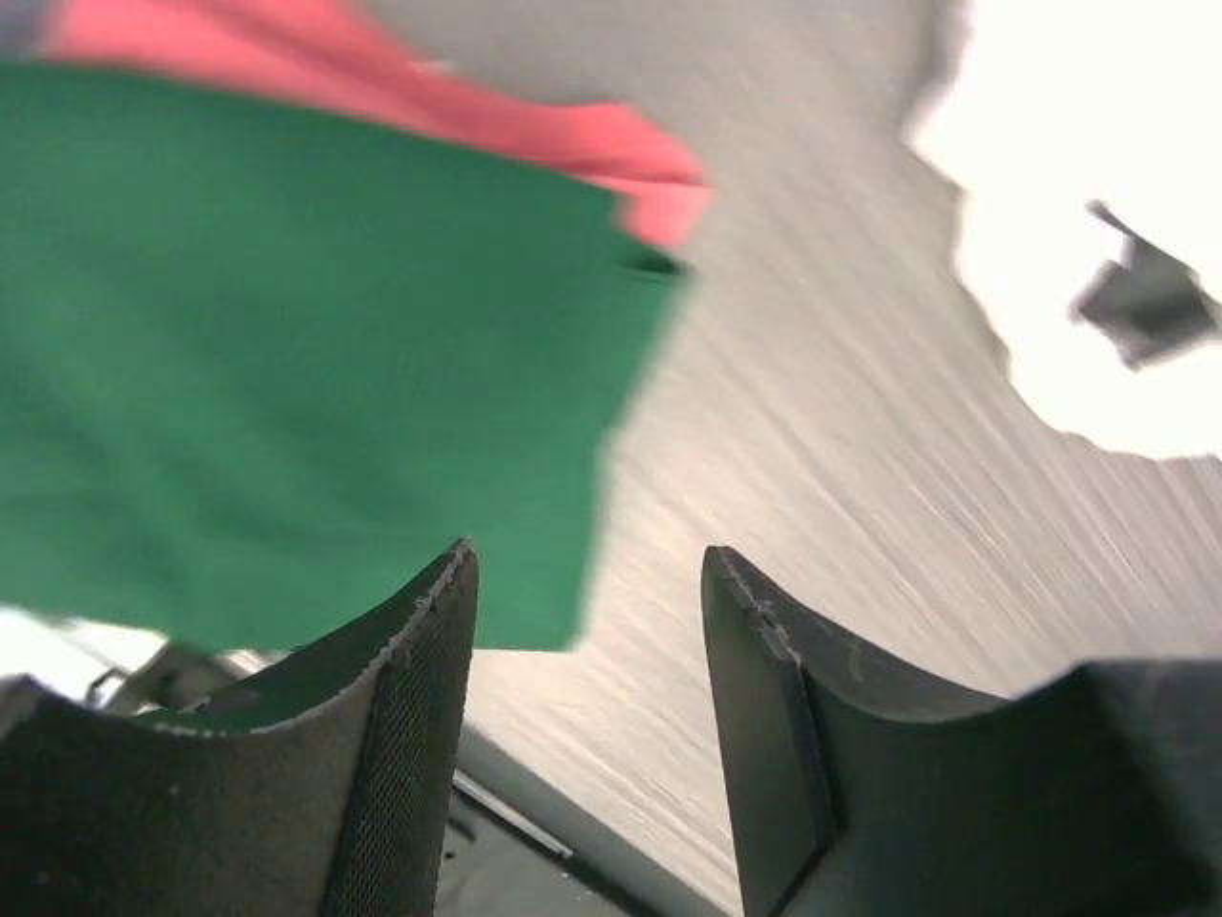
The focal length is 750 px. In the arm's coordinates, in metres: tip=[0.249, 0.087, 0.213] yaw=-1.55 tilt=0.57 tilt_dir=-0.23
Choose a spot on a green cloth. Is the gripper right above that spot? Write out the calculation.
Green cloth: pixel (312, 344)
Where the gripper would land: (533, 373)
Offset right in the image ≈ -0.087 m
Offset up in the image ≈ 0.014 m
Image right, in the arm's axes = (cos(yaw), sin(yaw)) = (cos(-1.55), sin(-1.55)) = (0.021, -1.000)
Image up, in the arm's axes = (-sin(yaw), cos(yaw)) = (1.000, 0.021)
Move = offset right * image right + offset up * image up = -0.087 * (0.021, -1.000) + 0.014 * (1.000, 0.021) = (0.012, 0.087) m
Goal = tip + move = (0.249, 0.087) + (0.012, 0.087) = (0.261, 0.174) m
Length of the move = sqrt(0.012^2 + 0.087^2) = 0.088 m
Lined up (within 0.02 m)? 0.088 >= 0.02, so no
